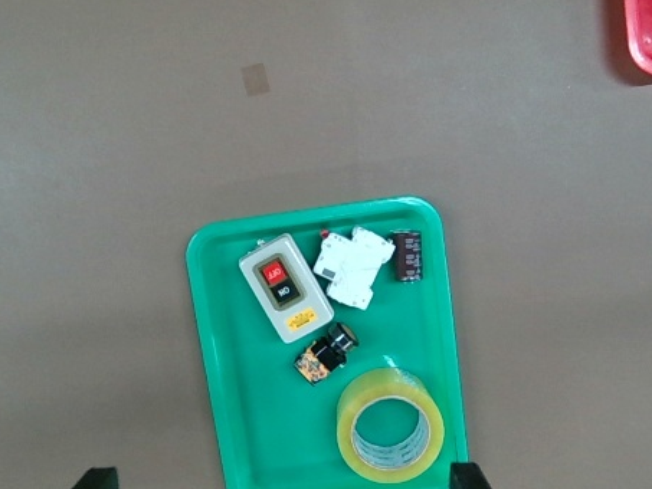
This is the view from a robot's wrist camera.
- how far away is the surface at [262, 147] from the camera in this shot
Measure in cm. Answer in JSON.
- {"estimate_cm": 58.4}
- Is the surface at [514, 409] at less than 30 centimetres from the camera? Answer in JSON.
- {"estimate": false}
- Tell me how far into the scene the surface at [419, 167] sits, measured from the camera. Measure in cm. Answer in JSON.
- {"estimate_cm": 59.0}
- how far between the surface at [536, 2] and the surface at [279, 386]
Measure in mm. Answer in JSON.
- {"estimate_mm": 484}
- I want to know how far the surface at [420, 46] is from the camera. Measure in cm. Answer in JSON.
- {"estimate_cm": 57.8}
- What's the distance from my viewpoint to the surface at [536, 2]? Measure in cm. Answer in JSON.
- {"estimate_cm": 57.6}
